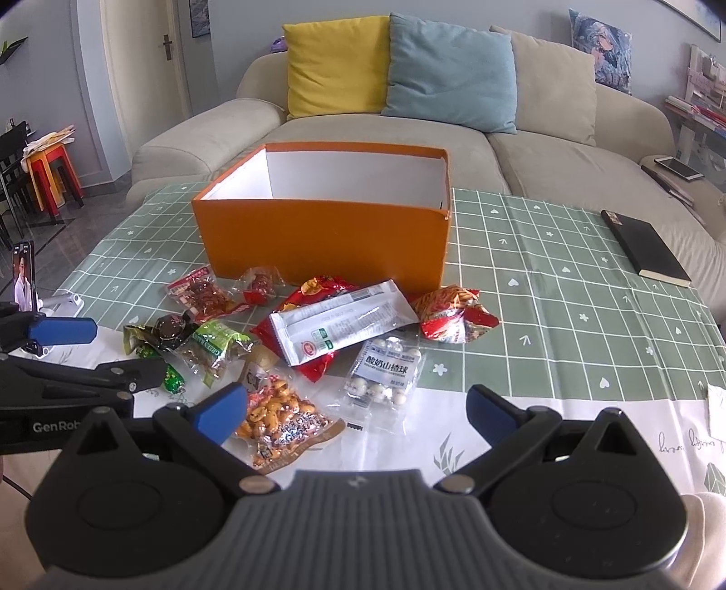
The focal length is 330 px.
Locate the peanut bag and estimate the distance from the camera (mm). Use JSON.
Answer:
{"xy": [282, 422], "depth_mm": 258}

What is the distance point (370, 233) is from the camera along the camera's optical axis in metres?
0.335

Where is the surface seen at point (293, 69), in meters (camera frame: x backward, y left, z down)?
(-1.007, 0.232, -0.862)

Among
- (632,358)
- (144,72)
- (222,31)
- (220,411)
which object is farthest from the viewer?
(144,72)

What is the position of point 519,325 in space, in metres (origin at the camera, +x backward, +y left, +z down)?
(-0.355, -0.183, 0.021)

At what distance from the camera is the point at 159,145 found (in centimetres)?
76.9

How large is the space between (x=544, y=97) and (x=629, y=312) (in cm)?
92.8

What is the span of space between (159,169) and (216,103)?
6.676ft

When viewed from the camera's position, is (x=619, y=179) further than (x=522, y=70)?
No

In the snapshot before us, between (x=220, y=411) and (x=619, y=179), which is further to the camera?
(x=619, y=179)

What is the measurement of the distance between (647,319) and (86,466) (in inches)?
21.62

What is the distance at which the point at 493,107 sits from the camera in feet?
2.861

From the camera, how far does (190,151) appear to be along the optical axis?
0.772 meters

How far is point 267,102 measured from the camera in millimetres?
1134

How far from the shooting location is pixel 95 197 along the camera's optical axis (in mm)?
1896

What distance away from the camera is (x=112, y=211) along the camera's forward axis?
165.7 centimetres

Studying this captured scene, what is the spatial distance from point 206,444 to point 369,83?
122.3 centimetres

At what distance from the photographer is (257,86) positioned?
1.144 m

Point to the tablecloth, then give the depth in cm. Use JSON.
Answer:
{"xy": [567, 291], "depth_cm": 39.3}
